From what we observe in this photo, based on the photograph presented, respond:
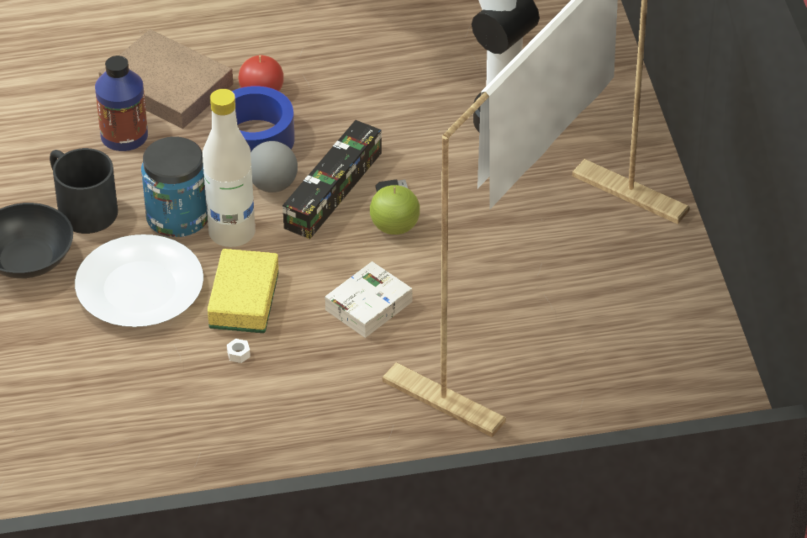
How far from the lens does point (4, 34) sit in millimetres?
3822

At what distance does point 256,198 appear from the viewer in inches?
141.37

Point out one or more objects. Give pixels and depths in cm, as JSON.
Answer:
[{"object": "box", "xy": [368, 299], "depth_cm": 342.6}, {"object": "ball", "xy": [273, 166], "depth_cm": 355.1}]

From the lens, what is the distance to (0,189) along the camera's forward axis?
3.606m

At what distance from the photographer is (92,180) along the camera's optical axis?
358.1cm

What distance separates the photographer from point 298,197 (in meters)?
3.528

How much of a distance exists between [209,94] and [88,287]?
37.7 cm

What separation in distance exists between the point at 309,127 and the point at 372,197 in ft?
0.523

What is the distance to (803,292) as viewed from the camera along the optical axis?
10.232 ft

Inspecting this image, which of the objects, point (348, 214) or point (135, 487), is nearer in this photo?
point (135, 487)

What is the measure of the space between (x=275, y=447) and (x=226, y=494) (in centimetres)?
20.4

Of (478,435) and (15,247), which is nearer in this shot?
(478,435)

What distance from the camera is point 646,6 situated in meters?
3.360

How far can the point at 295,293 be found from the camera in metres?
3.470

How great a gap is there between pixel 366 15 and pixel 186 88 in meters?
0.304

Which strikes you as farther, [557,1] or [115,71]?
[557,1]

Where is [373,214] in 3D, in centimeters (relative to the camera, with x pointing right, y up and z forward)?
(-3.8, 6.9, 351.6)

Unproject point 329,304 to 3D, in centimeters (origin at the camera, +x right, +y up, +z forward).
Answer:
(-9.3, -4.5, 343.5)
